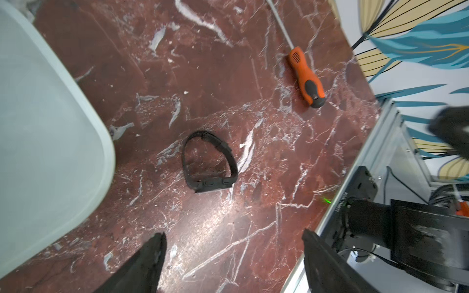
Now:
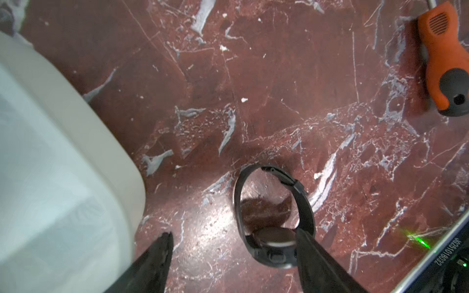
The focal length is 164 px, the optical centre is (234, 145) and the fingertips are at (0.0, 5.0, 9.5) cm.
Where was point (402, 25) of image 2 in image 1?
[280, 58]
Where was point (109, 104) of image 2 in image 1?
[86, 89]
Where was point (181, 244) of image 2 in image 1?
[140, 197]
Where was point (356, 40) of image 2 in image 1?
[254, 63]
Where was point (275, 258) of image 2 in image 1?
[208, 183]
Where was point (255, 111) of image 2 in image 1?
[194, 100]
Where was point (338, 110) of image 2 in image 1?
[249, 103]
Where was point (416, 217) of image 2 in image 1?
[316, 177]
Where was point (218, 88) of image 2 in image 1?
[167, 84]
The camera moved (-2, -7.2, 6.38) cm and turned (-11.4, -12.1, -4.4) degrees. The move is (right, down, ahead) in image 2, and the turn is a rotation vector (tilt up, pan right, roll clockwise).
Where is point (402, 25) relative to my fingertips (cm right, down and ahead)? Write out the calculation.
Same point in image 1: (280, 58)
Lens distortion: small
With the camera's turn undone = (280, 58) rotated by (11.4, 12.1, 4.4) degrees = (341, 5)
Disparity in x = 341 − 402 = -61 px
Pixels from centre = 341 − 234 = 107 px
Depth = (focal length × move right − pixels from centre × move ahead) / disparity = (164 × (-2) − 107 × 6.38) / (-61) = (-328 − 682.66) / (-61) = -1010.66 / (-61) = 16.6 cm
Right of the camera ≈ 17.1 cm
Down from the camera ≈ -11.4 cm
Offset = (right, down, depth) − fingertips = (17.1, -11.4, 16.6) − (0.0, 5.0, 9.5) = (17.1, -16.4, 7.1) cm
Between the fingers? no
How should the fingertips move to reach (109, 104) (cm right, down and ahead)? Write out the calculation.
Same point in image 1: (86, 89)
Lens distortion: small
With the camera's turn undone = (86, 89) rotated by (11.4, 12.1, 4.4) degrees = (135, 52)
Disparity in y = 52 − 104 = -52 px
Pixels from centre = 52 − 145 = -93 px
Depth = (focal length × move down − pixels from centre × move ahead) / disparity = (164 × (-7.2) − (-93) × 6.38) / (-52) = (-1180.8 − (-593.34)) / (-52) = -587.46 / (-52) = 11.3 cm
Right of the camera ≈ -8.6 cm
Down from the camera ≈ -2.6 cm
Offset = (right, down, depth) − fingertips = (-8.6, -2.6, 11.3) − (0.0, 5.0, 9.5) = (-8.6, -7.6, 1.8) cm
Between the fingers? no
